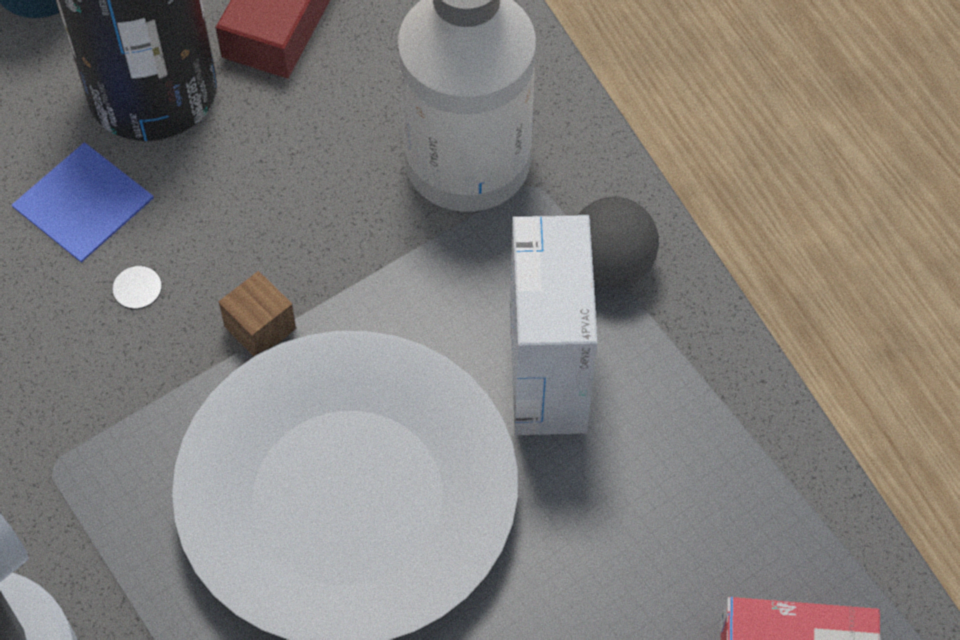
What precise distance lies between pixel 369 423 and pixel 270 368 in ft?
0.170

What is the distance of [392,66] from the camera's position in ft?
3.192

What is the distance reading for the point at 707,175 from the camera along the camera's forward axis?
6.377 ft

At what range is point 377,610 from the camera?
0.814 metres

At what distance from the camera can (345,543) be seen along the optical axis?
83.9 centimetres

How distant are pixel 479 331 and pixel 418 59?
13.4cm

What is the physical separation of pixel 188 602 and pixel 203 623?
0.012m

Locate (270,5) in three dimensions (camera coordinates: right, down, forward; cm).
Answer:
(-10.6, -15.9, 95.7)

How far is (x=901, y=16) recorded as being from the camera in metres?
2.044

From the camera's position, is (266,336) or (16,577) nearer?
(16,577)

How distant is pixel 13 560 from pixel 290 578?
173mm

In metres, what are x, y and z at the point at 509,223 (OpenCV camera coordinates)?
(0.014, -0.047, 0.925)

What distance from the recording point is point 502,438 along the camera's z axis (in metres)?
0.847

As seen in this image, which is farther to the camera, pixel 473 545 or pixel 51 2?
pixel 51 2

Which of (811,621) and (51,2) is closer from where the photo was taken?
(811,621)

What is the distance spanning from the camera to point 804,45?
202.5 centimetres

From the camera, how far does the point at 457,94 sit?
0.845 m
